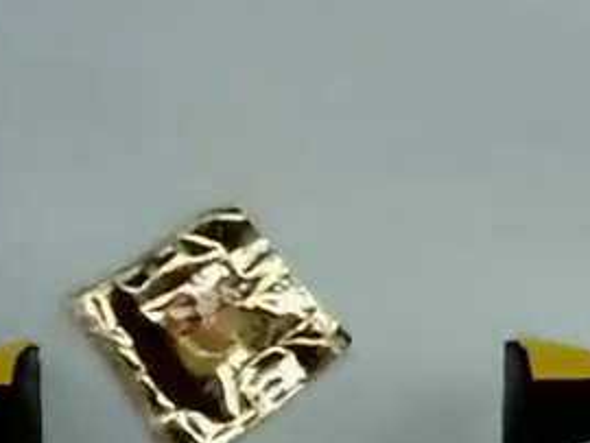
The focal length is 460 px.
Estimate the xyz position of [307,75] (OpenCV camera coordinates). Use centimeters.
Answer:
(0.6, -6.1, 18.8)

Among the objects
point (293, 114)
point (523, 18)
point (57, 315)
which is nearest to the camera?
point (57, 315)

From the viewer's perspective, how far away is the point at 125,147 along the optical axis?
6.36 inches

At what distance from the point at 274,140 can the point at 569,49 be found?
0.642 feet

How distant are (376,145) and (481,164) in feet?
0.150

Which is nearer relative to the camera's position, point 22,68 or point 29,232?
point 29,232

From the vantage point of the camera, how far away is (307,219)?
15.8cm

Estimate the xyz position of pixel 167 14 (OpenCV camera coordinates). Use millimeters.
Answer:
(-60, -97, 197)

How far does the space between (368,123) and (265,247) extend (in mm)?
68

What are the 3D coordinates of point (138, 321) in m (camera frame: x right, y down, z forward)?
(-0.047, 0.032, 0.133)

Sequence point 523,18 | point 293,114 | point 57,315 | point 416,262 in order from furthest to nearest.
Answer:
1. point 523,18
2. point 293,114
3. point 416,262
4. point 57,315

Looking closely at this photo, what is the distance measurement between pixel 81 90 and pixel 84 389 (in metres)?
0.118

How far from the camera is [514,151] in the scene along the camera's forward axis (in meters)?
0.184

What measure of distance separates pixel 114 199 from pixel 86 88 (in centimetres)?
5.6

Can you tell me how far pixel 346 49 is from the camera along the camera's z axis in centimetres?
19.9

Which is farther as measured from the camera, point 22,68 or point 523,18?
point 523,18

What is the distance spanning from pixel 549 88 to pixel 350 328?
165 mm

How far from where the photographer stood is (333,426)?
12.8cm

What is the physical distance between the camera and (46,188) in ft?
0.490

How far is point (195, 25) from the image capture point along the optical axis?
0.195 metres

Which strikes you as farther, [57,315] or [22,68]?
[22,68]

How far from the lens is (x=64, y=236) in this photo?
0.468 ft

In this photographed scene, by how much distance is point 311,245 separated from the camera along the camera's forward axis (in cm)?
15.4
